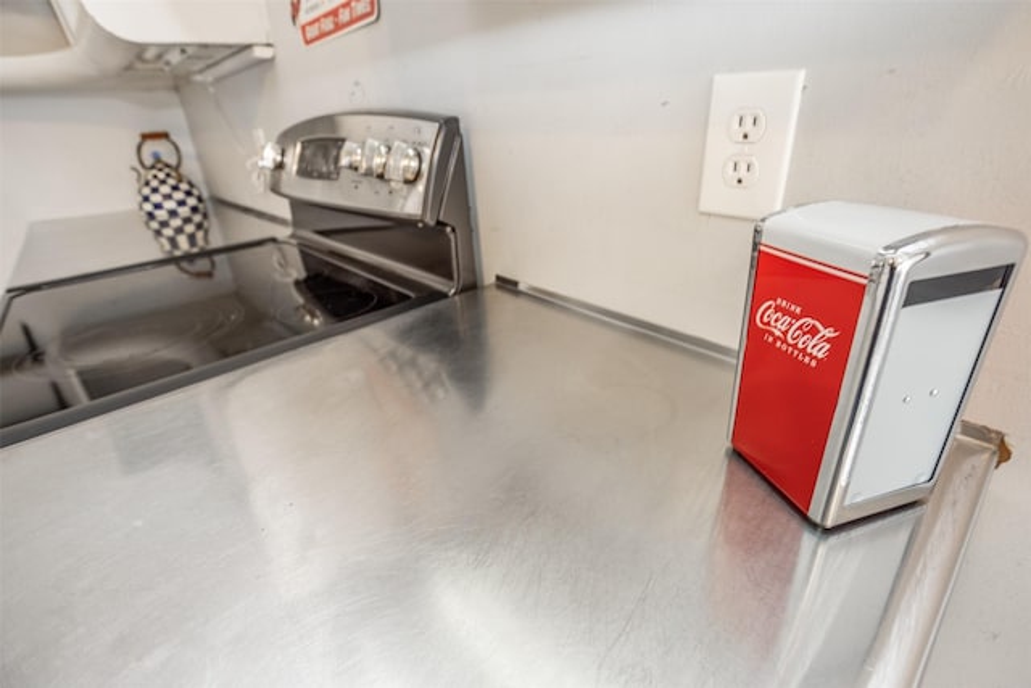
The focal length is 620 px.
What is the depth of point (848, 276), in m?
0.34
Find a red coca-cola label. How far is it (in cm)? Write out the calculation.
Position in the image: (793, 366)
Edge pixels: (780, 489), (806, 260)
Apparent size = √((806 - 780)² + (489 - 260)²) = 230 px
Actual size ≈ 14.3 cm
Depth = focal length × actual size / apparent size = 620 × 14.3 / 230 = 38.5 cm
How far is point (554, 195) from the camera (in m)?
0.69
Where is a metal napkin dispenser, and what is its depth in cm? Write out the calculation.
Position in the image: (864, 350)
Edge pixels: (796, 505), (922, 215)
Apparent size = √((922 - 796)² + (505 - 215)²) = 316 px
Actual size ≈ 18.2 cm
Depth = focal length × actual size / apparent size = 620 × 18.2 / 316 = 35.7 cm
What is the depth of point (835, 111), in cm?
45.3
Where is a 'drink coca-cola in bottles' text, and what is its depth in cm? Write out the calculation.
Position in the image: (794, 331)
Edge pixels: (757, 308), (828, 353)
Apparent size = √((828 - 757)² + (353 - 308)²) = 84 px
Actual size ≈ 5.1 cm
Depth = focal length × actual size / apparent size = 620 × 5.1 / 84 = 37.6 cm
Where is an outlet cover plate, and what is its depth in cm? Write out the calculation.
Position in the image: (759, 149)
Edge pixels: (732, 216), (767, 71)
Apparent size = √((767 - 732)² + (216 - 71)²) = 149 px
Actual size ≈ 12.0 cm
Depth = focal length × actual size / apparent size = 620 × 12.0 / 149 = 49.9 cm
